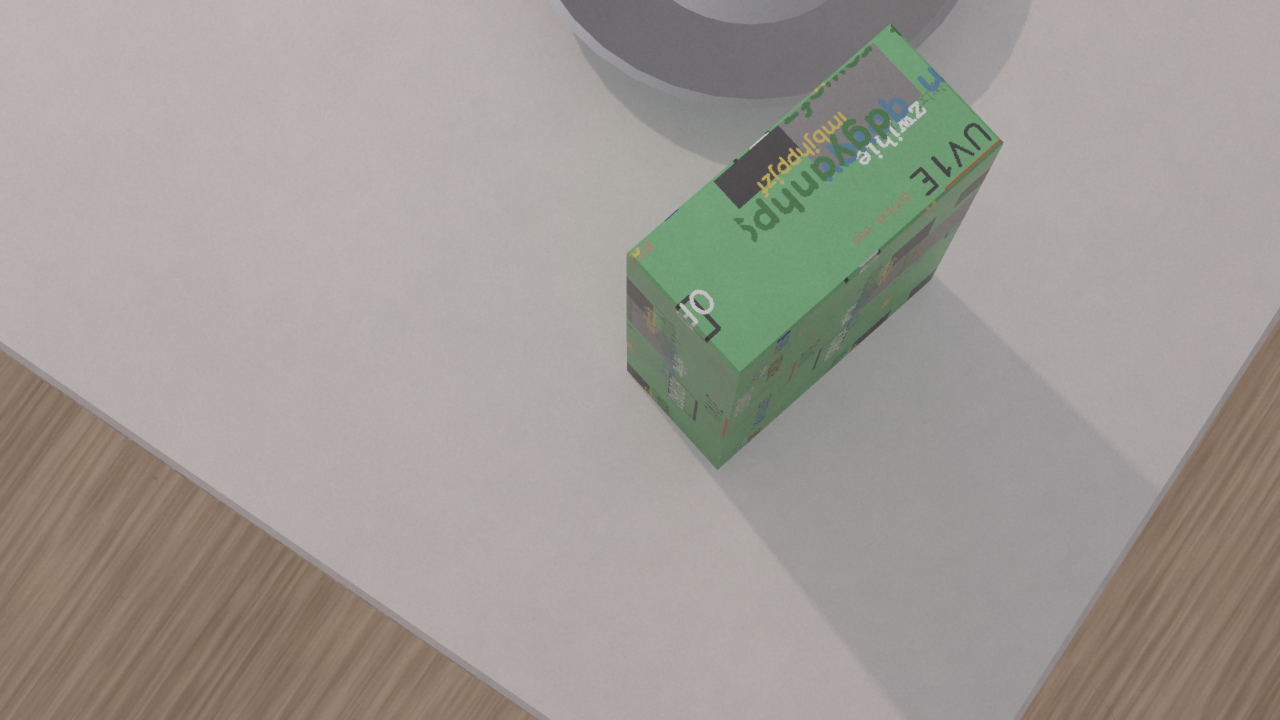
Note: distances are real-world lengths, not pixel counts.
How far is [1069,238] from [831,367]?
85mm

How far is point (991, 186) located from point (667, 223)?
0.652 feet

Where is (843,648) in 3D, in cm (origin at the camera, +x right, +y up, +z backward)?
(6.1, -8.7, -78.8)

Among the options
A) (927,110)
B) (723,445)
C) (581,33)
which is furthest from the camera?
(581,33)

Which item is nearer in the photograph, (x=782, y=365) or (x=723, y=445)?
(x=782, y=365)

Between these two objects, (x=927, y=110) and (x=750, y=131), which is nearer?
(x=927, y=110)

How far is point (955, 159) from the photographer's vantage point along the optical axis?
648 mm

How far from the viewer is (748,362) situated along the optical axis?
0.639 metres

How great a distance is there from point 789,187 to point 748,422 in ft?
0.387

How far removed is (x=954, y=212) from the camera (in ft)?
2.289

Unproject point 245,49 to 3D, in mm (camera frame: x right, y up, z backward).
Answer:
(-124, 97, -821)

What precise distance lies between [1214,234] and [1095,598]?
120 millimetres

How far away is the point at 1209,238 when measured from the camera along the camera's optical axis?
2.663ft

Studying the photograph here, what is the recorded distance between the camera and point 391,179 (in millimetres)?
814

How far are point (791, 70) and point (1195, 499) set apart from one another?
0.676 meters

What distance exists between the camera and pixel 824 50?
2.651 ft

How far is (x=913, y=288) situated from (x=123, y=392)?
9.55 inches

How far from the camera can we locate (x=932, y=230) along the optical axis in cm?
69.3

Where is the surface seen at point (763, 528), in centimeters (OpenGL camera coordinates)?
(3.7, -5.1, -79.4)

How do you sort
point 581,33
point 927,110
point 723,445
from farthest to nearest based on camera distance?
point 581,33
point 723,445
point 927,110

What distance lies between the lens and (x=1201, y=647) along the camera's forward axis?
1395 millimetres

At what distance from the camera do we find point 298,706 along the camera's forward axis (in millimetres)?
1388

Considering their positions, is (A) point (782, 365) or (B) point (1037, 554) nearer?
(A) point (782, 365)
